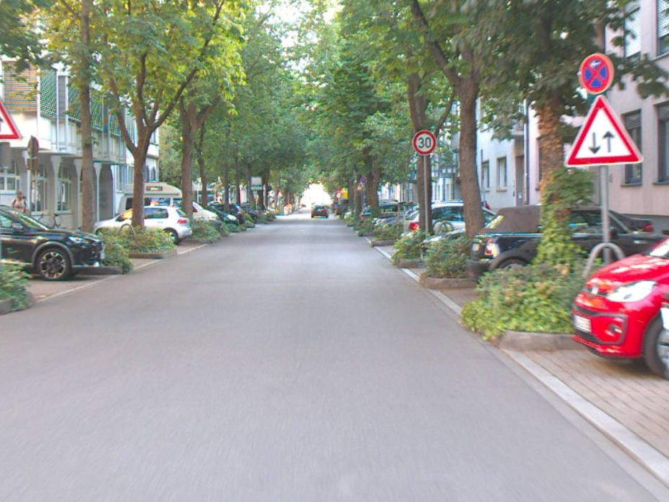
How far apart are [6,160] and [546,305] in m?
33.5

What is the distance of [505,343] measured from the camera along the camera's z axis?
12.6 meters

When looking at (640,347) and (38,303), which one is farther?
(38,303)

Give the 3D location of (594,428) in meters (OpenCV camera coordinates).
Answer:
(1.77, 1.15, 7.95)

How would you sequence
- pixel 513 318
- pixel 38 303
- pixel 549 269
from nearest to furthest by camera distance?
pixel 513 318 → pixel 549 269 → pixel 38 303

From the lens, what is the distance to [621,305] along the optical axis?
10152 mm

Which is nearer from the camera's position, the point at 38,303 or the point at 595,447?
the point at 595,447

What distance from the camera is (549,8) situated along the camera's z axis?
1313cm

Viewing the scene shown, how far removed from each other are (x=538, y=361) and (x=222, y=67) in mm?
27769

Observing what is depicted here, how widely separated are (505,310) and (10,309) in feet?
26.3

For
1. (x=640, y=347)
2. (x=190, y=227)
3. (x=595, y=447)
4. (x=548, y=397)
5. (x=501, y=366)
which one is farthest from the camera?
(x=190, y=227)

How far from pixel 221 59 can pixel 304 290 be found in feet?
53.1

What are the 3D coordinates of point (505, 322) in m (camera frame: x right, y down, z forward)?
(1.84, 0.73, 12.54)

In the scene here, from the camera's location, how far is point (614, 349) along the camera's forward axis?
10.1 m

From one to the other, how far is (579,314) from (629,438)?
10.7ft

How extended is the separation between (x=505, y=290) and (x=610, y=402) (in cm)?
435

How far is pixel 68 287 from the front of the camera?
884 inches

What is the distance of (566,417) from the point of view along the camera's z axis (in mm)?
8416

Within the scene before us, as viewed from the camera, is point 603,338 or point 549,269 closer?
point 603,338

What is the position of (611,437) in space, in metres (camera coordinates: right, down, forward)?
(1.83, 1.18, 7.72)

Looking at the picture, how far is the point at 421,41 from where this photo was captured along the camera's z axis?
2481 centimetres

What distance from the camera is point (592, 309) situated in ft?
34.9

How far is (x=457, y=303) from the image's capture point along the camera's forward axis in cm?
1781
